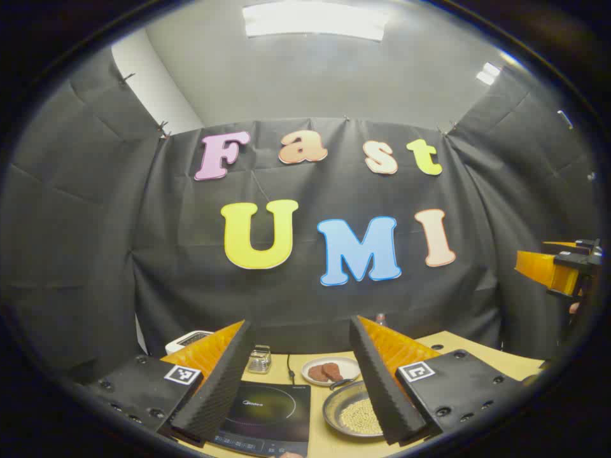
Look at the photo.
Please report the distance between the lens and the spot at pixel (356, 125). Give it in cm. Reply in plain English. The range from the camera to the spot at pixel (356, 125) is 113.3cm.
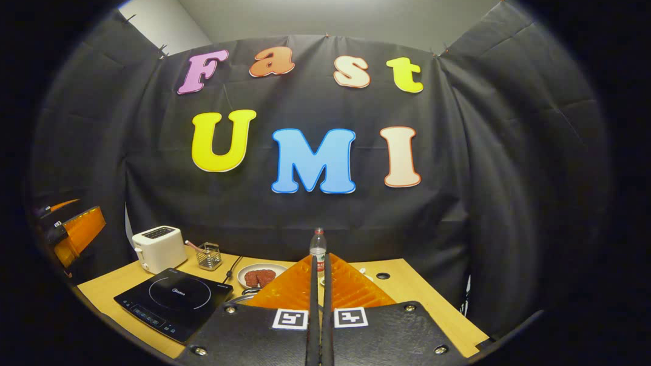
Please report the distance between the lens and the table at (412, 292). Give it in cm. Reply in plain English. The range from the camera to the table at (412, 292) is 50.9cm.
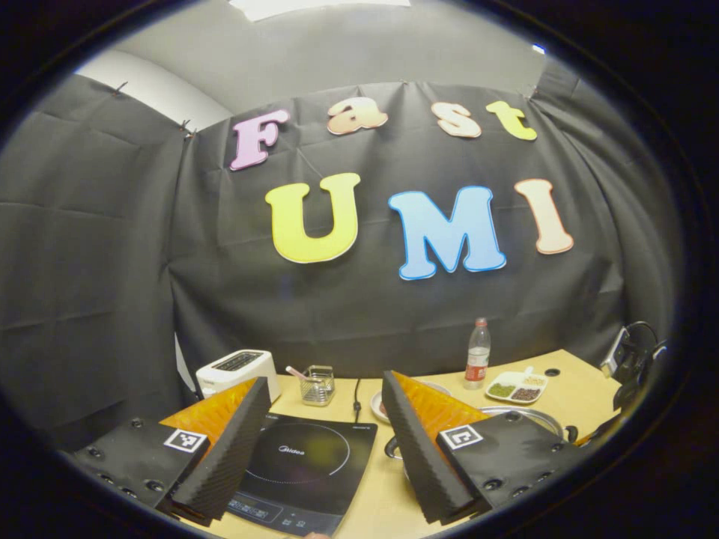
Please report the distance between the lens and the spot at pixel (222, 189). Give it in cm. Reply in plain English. The range from the camera to the spot at pixel (222, 189) is 87.1cm.
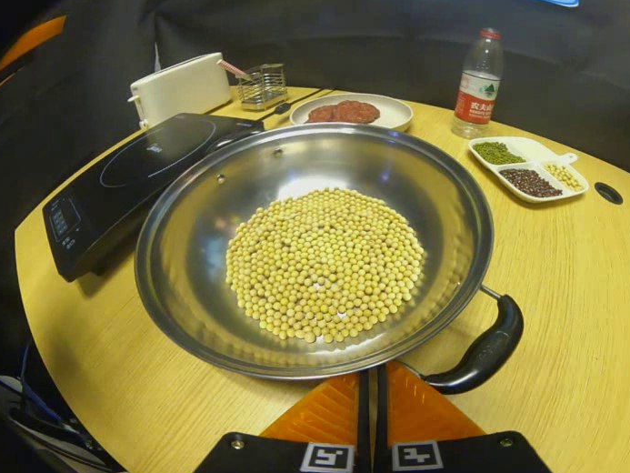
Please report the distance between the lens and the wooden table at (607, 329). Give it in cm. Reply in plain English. The range from the camera to the wooden table at (607, 329) is 14.8cm.
